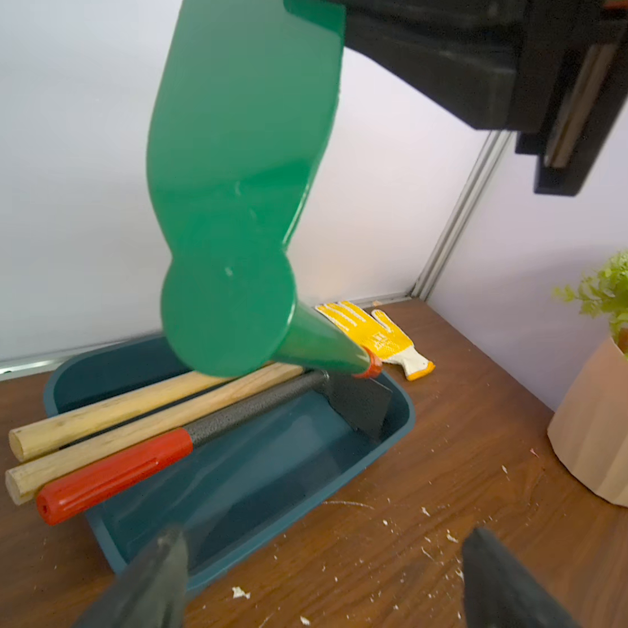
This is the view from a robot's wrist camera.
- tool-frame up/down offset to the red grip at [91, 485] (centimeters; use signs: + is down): 12.9
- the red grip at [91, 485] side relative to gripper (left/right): left
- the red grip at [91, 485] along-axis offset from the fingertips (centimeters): 12.6
